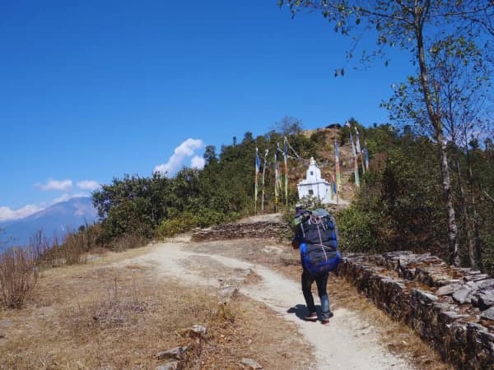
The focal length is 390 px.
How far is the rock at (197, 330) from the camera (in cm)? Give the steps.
Edge pixels: (188, 330), (207, 330)
Physical size ≈ 27.2 cm
Size in pixels = 207 - 188 = 19 px
Depth = focal length × physical size / size in pixels = 390 × 27.2 / 19 = 558.3 cm
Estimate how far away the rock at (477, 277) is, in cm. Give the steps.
Edge pixels: (464, 279), (488, 275)
Physical size ≈ 38.4 cm
Size in pixels = √((488 - 464)² + (279 - 275)²) = 24 px
Depth = focal length × physical size / size in pixels = 390 × 38.4 / 24 = 624.0 cm
